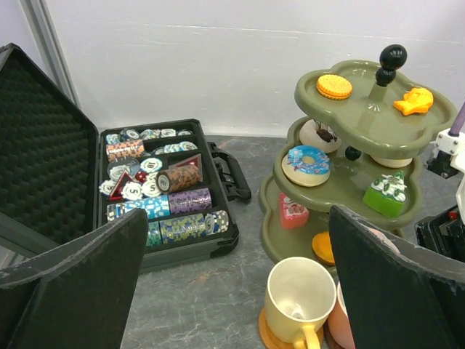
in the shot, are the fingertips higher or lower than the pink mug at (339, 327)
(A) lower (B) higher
(B)
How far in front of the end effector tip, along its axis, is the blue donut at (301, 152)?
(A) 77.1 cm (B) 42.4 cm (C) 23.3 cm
(C)
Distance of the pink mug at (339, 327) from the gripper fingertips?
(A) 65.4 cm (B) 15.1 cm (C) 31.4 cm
(C)
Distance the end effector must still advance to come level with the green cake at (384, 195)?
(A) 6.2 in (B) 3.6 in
(A)
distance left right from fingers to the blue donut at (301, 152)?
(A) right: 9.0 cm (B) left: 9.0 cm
(A)
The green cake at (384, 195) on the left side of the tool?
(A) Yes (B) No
(B)
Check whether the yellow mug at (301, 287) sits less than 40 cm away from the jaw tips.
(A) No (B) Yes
(B)
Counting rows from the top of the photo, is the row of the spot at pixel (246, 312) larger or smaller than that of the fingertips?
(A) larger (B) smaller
(A)
